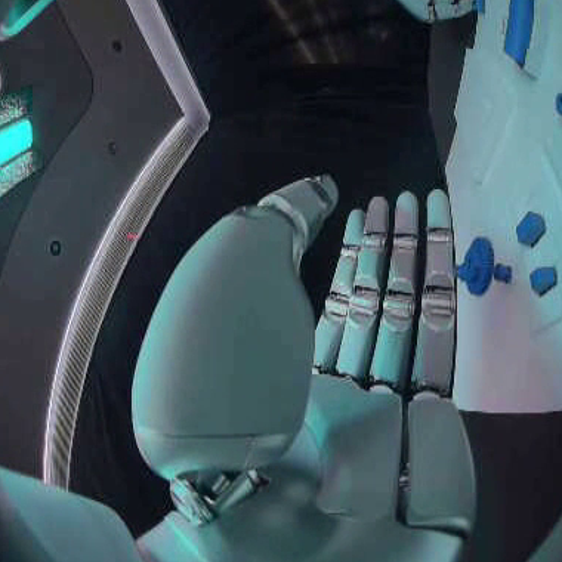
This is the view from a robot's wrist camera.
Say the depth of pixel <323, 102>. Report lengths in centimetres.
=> From where the picture was taken, pixel <323, 102> is about 94.9 centimetres away.
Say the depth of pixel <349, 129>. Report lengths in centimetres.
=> From where the picture was taken, pixel <349, 129> is about 80.9 centimetres away.
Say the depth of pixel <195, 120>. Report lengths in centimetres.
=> From where the picture was taken, pixel <195, 120> is about 129.7 centimetres away.
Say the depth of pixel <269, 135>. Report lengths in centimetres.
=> From where the picture was taken, pixel <269, 135> is about 102.4 centimetres away.
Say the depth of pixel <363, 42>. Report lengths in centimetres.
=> From where the picture was taken, pixel <363, 42> is about 64.4 centimetres away.
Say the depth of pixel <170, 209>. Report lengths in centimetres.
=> From where the picture was taken, pixel <170, 209> is about 117.4 centimetres away.
